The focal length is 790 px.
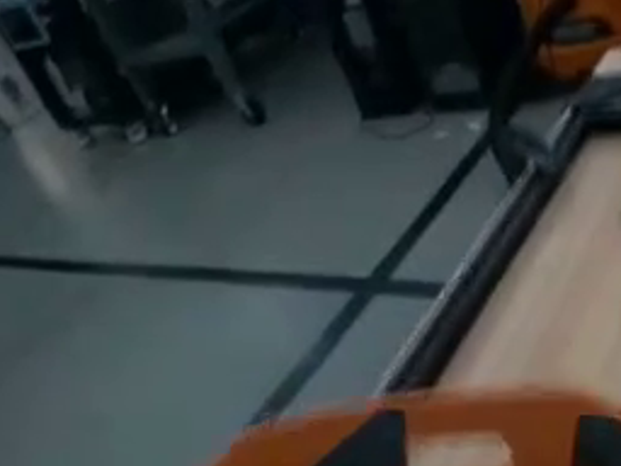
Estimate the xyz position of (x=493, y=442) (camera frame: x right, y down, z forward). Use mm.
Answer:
(74, 85, 307)

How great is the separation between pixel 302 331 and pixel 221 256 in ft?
2.18

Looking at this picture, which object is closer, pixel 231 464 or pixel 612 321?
pixel 231 464

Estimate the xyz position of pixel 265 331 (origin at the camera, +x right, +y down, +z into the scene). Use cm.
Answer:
(-11.7, 27.4, 220.6)

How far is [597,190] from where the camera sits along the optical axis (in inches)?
23.33

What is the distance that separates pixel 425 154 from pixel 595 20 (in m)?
0.71

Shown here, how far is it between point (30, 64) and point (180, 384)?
8.771 ft

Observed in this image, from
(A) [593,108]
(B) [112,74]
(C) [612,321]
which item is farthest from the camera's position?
(B) [112,74]

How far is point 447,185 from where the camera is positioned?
2514mm

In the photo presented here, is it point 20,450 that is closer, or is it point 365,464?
point 365,464

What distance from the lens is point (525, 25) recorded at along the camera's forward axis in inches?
107.10

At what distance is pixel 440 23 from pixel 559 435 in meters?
2.62

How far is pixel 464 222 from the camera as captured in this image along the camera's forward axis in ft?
7.49

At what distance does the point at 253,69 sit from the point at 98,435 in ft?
8.67

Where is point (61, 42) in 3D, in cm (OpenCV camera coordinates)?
(-116.5, -89.9, 409.1)

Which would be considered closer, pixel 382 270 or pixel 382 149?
pixel 382 270

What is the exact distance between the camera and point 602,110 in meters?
0.67

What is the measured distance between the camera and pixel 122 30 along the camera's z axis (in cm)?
390.5

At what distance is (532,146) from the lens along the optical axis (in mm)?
665

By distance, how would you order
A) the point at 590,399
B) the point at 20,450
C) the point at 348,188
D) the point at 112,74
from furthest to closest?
the point at 112,74, the point at 348,188, the point at 20,450, the point at 590,399

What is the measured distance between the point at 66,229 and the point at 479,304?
3.16m

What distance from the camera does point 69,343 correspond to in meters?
2.60

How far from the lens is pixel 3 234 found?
3.75m
